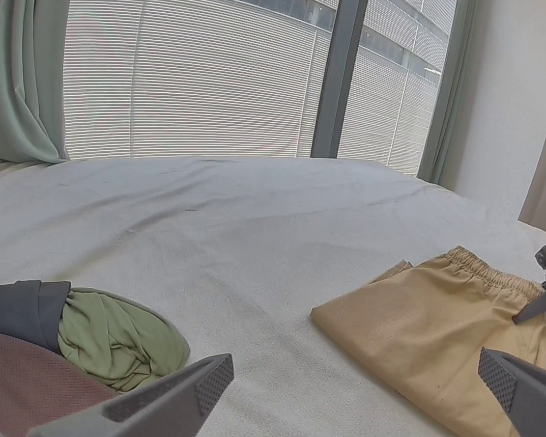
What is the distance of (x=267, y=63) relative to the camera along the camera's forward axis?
124.5 centimetres

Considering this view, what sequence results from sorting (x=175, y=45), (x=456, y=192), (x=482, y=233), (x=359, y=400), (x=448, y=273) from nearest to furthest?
(x=359, y=400) → (x=448, y=273) → (x=482, y=233) → (x=175, y=45) → (x=456, y=192)

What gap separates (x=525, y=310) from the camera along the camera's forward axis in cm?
21.8

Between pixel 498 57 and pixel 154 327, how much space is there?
236.4 centimetres

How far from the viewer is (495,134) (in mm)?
1412

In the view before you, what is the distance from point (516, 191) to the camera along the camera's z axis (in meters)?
1.344

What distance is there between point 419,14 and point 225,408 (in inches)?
86.57

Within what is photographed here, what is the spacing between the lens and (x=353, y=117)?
1.495 m

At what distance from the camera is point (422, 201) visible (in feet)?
2.823

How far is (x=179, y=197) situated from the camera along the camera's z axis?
646 mm

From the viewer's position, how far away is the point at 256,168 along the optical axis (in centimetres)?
102.5

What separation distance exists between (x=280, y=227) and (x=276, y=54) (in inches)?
43.29

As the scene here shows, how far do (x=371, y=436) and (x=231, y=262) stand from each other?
30.5 centimetres

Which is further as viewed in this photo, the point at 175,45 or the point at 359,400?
the point at 175,45

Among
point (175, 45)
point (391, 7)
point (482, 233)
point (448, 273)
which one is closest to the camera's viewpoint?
point (448, 273)

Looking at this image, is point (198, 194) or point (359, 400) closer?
point (359, 400)

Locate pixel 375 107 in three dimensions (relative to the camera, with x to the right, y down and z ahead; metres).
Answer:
(0.624, -0.724, 1.526)

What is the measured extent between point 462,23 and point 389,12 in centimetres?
68.4

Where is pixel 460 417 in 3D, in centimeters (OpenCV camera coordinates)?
(14.8, 17.5, 15.0)

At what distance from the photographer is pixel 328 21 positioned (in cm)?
126.5

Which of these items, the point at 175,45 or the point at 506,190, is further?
the point at 506,190

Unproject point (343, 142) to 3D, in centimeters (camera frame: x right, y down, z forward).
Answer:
(41.2, -46.9, 153.3)

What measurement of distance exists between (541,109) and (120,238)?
89.46 inches
